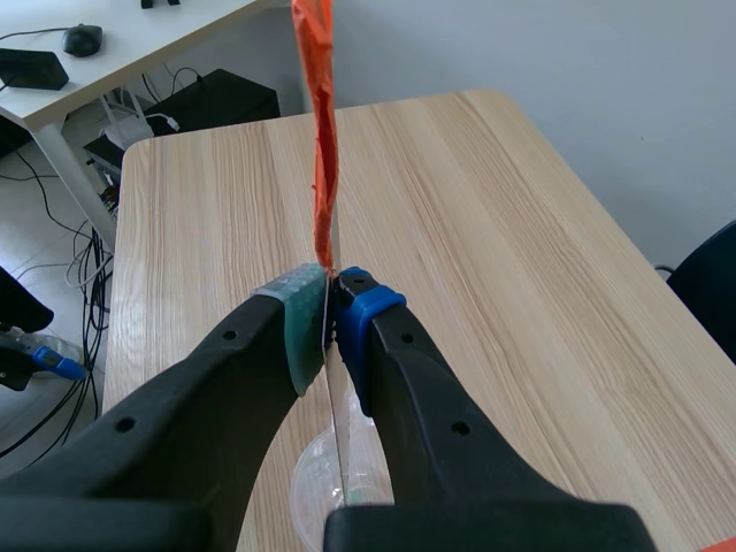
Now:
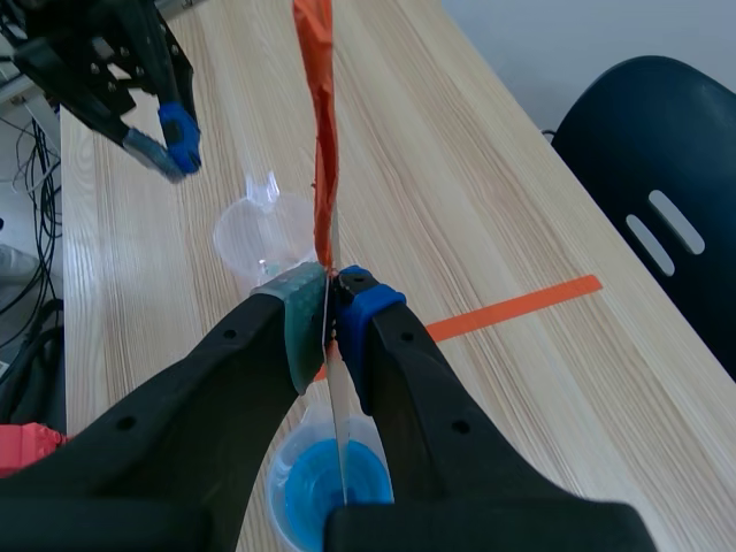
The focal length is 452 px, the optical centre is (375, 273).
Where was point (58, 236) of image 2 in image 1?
[104, 327]
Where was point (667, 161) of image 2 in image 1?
out of view
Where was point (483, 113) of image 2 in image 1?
[599, 263]
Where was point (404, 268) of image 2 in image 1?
hidden
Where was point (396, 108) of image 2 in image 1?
[493, 257]
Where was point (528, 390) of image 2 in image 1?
out of view
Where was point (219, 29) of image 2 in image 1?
[288, 153]
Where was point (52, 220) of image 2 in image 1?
[100, 310]
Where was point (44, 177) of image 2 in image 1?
[97, 272]
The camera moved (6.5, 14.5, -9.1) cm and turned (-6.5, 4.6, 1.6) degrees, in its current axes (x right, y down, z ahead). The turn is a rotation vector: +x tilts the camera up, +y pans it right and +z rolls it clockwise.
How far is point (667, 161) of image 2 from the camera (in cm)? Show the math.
Match in image 1: out of view, so can't triangulate
Depth ≈ 61.0 cm
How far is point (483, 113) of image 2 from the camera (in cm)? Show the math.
Match in image 1: (599, 263)
Lens distortion: small
With the camera's turn undone = (599, 263) rotated by (6.5, -4.6, -1.6) degrees = (556, 207)
Parallax in y = 207 − 113 = 94 px
Pixels from centre = 207 − 273 = -66 px
Depth = (focal length × move down − pixels from centre × move ahead) ÷ parallax = (452 × 14.5 − (-66) × (-9.1)) ÷ 94 = (6554 − 600.6) ÷ 94 = 5953.4 ÷ 94 = 63.3 cm
